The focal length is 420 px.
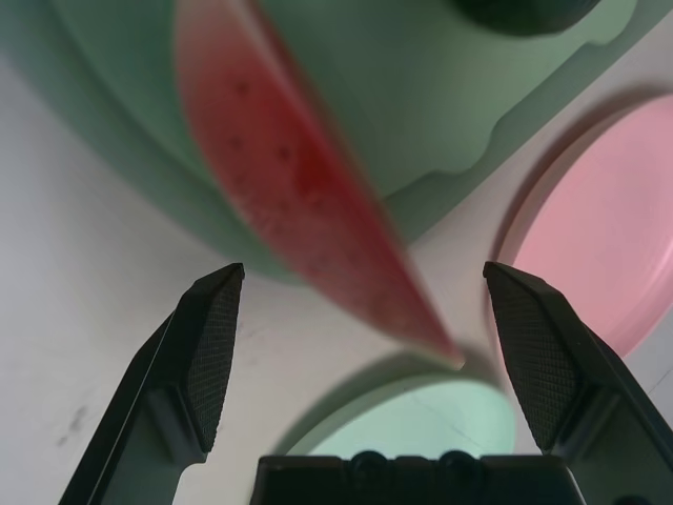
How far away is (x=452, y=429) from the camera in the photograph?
0.864 ft

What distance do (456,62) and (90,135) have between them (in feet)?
0.48

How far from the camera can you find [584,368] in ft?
0.25

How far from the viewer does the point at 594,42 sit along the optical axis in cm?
20.2

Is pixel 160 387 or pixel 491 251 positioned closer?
pixel 160 387

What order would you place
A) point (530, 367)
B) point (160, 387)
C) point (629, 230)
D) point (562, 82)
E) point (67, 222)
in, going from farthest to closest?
point (629, 230), point (562, 82), point (67, 222), point (530, 367), point (160, 387)

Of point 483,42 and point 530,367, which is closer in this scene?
point 530,367

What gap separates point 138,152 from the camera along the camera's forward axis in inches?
5.78

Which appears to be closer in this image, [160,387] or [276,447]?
[160,387]

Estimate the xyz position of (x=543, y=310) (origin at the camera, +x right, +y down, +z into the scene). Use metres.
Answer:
(0.048, 0.013, 0.093)

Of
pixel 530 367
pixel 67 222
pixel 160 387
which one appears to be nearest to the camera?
pixel 160 387

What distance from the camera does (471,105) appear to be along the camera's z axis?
0.19 metres

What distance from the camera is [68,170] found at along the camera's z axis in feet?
0.46

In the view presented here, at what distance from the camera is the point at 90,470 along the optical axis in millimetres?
63

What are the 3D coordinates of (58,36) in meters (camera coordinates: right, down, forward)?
(-0.084, -0.066, 0.126)

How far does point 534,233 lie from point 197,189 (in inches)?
6.89

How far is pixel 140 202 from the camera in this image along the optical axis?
6.04 inches

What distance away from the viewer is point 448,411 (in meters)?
0.25

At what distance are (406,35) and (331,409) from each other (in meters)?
0.19

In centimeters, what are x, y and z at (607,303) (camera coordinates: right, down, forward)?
(19.1, 3.5, 28.3)

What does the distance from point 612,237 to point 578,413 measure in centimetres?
22.7

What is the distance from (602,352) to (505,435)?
0.21m

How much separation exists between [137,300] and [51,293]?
30mm
